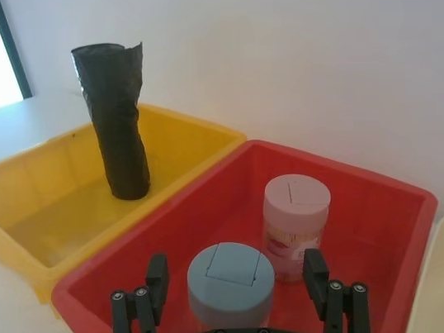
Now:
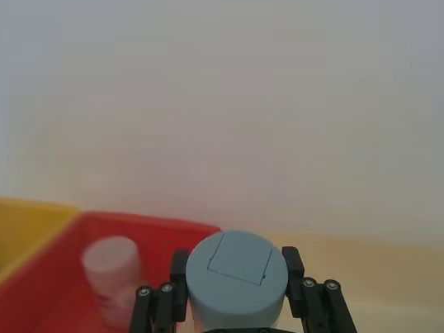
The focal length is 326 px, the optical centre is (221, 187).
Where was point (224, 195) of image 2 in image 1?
[383, 133]
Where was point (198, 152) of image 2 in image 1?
[363, 73]
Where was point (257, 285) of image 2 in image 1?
moved
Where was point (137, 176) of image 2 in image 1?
[273, 98]
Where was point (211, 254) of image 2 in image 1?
moved
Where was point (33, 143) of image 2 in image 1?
[162, 51]
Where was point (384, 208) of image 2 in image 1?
out of view
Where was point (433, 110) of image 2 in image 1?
out of view
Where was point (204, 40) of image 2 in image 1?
out of view
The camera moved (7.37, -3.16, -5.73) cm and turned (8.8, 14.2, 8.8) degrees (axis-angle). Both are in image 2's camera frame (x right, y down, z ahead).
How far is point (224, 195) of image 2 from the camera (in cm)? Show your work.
Match in image 1: (383, 133)
Lens distortion: small
With the camera's turn undone = (383, 133) rotated by (-8.8, -14.2, -8.8) degrees = (285, 170)
Disparity in x = 285 − 224 = 61 px
Pixels from centre = 285 − 221 = 64 px
Depth = (focal length × move right − pixels from centre × move ahead) / disparity = (326 × 7.37 − 64 × (-5.73)) / 61 = (2402.62 − (-366.72)) / 61 = 2769.34 / 61 = 45.4 cm
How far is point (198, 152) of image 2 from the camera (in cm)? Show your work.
Match in image 1: (363, 73)
Lens distortion: small
With the camera's turn undone = (363, 73) rotated by (-8.8, -14.2, -8.8) degrees = (258, 120)
Disparity in x = 258 − 198 = 60 px
Pixels from centre = 258 − 221 = 37 px
Depth = (focal length × move right − pixels from centre × move ahead) / disparity = (326 × 7.37 − 37 × (-5.73)) / 60 = (2402.62 − (-212.01)) / 60 = 2614.63 / 60 = 43.6 cm
